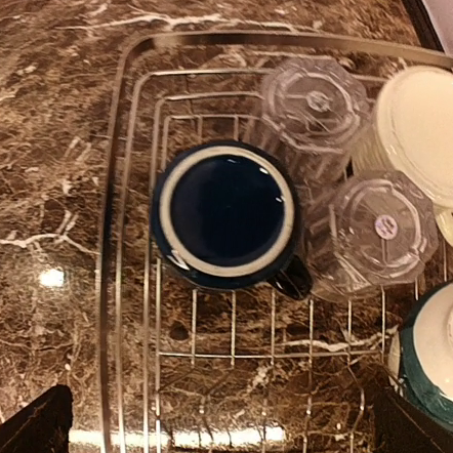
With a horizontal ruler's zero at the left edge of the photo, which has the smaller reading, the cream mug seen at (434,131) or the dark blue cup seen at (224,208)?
The dark blue cup.
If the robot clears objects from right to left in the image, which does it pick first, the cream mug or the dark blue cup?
The cream mug.
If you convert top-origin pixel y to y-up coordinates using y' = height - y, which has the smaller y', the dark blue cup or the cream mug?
The dark blue cup.
